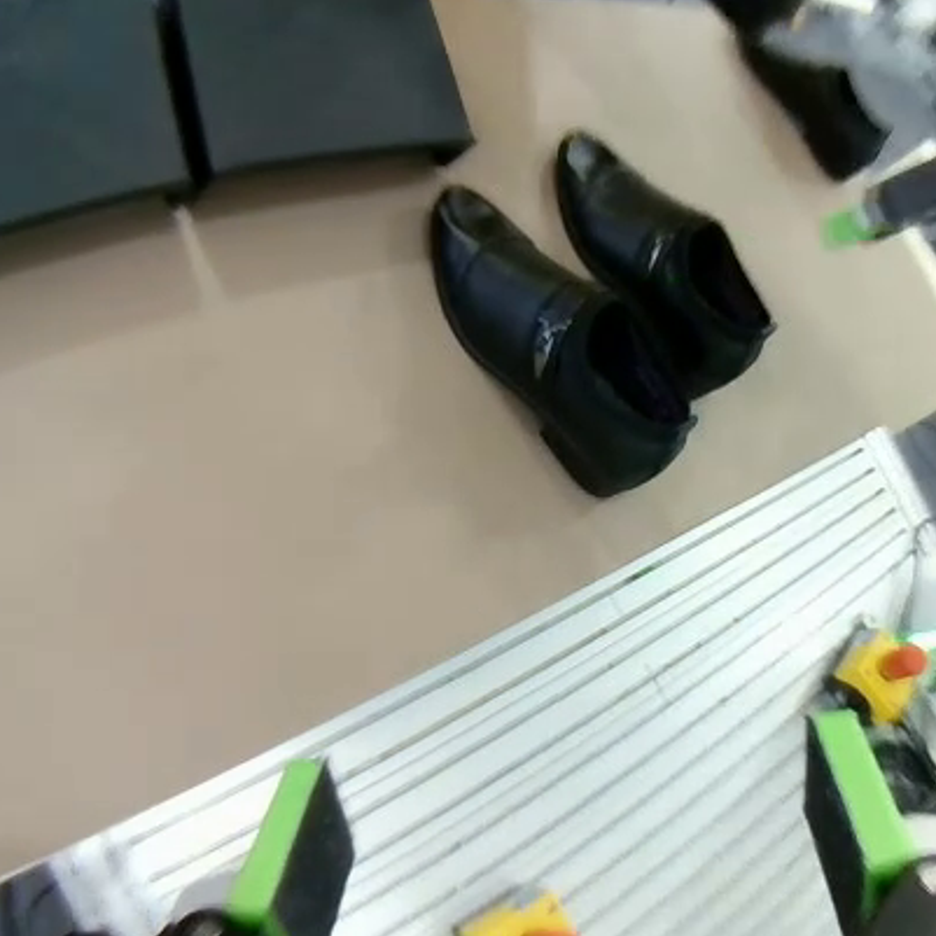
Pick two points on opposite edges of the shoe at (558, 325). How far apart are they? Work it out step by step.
True size ≈ 9.9 cm
Endpoints: (498, 377), (601, 290)
Size in the image = sqrt((601 - 498)^2 + (377 - 290)^2) = 135 px
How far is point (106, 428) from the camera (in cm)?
46.8
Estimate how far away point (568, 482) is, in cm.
63.0
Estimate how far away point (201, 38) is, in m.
0.484
